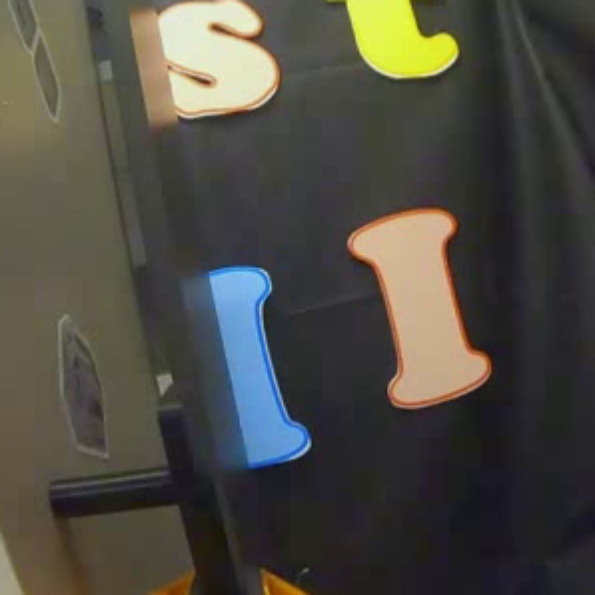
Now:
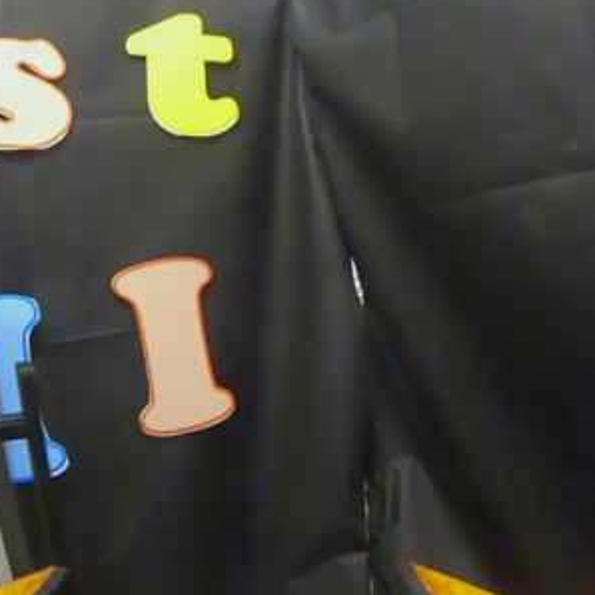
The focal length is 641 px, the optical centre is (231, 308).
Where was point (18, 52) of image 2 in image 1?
[207, 14]
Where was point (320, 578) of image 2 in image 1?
[579, 558]
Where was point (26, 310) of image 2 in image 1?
[256, 282]
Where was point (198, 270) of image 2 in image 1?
[440, 222]
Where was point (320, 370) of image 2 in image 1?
[582, 327]
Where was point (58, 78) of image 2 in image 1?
[255, 35]
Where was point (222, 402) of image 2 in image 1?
[477, 366]
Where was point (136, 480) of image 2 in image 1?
[385, 457]
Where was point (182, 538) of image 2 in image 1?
[435, 518]
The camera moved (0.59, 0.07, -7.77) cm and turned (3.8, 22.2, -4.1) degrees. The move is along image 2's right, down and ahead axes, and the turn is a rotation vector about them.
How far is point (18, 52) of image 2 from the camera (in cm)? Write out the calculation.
Match in image 1: (207, 14)
Lens distortion: too large to triangulate
Estimated depth ~ 86.0 cm
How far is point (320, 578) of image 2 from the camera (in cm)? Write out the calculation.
Match in image 1: (579, 558)
Lens distortion: too large to triangulate
Estimated depth ~ 100.0 cm
